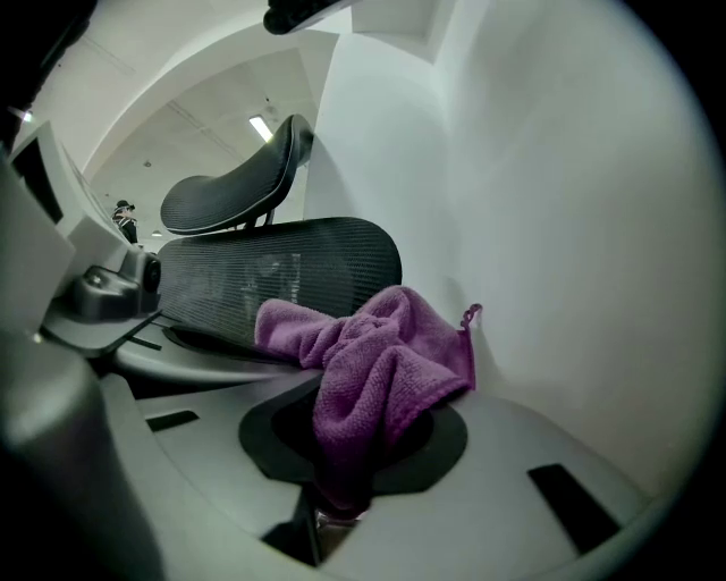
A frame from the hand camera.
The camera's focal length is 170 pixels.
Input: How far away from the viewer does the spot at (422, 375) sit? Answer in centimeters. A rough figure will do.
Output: 7
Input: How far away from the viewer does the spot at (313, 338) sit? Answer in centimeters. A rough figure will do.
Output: 11
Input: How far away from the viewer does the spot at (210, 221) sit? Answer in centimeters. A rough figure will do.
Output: 19
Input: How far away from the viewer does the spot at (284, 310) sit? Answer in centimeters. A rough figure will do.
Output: 13
